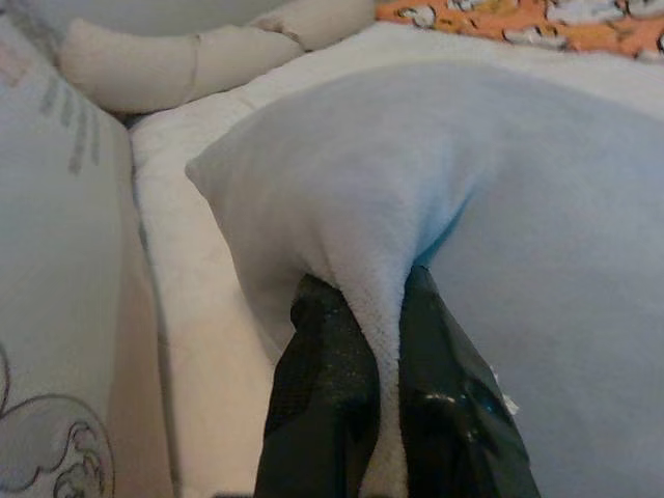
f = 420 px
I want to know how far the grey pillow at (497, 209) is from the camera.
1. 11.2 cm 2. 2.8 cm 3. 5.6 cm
1
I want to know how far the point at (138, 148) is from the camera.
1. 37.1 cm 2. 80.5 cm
2
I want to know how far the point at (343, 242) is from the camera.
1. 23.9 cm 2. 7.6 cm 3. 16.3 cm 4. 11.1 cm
2
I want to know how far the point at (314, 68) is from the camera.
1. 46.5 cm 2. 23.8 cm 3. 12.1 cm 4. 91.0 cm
4
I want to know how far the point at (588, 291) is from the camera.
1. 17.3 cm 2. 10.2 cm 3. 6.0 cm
2
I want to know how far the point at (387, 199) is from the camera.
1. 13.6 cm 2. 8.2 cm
2
